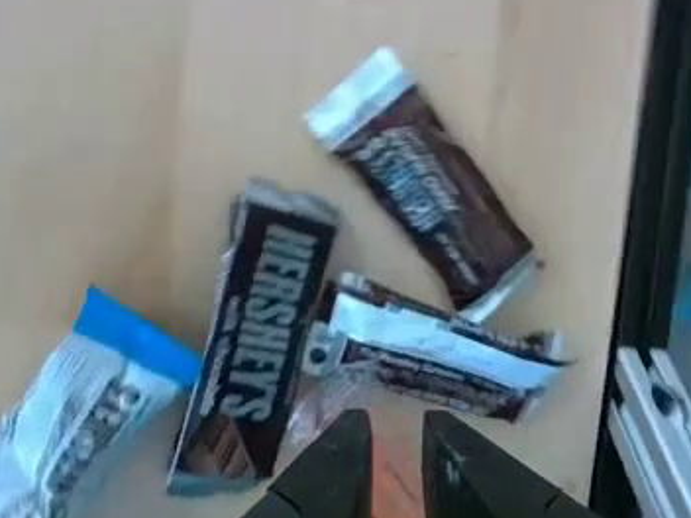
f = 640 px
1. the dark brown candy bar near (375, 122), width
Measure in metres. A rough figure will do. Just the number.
0.03
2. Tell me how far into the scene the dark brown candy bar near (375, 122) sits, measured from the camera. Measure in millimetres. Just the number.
173
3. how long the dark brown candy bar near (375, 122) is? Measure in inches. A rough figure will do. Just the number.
3
